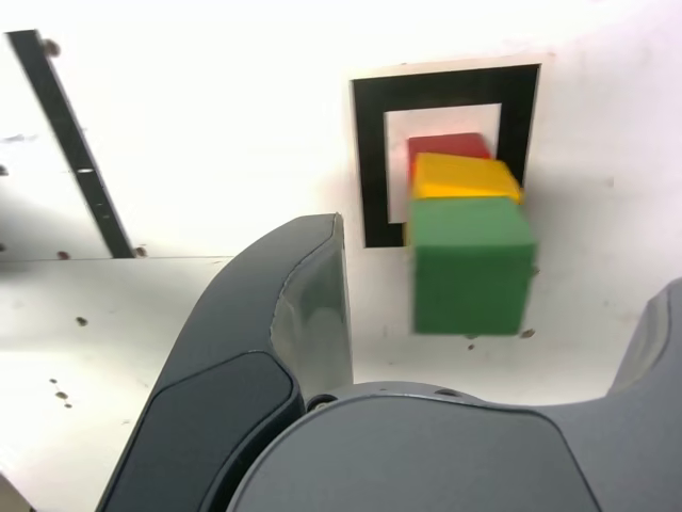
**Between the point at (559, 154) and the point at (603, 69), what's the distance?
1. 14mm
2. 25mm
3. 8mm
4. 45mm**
4

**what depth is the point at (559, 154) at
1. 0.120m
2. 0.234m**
2

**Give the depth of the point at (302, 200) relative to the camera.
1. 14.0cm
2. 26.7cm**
2

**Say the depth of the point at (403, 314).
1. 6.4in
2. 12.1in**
2

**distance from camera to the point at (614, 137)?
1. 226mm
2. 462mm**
1

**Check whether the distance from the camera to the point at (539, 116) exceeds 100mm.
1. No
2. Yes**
2

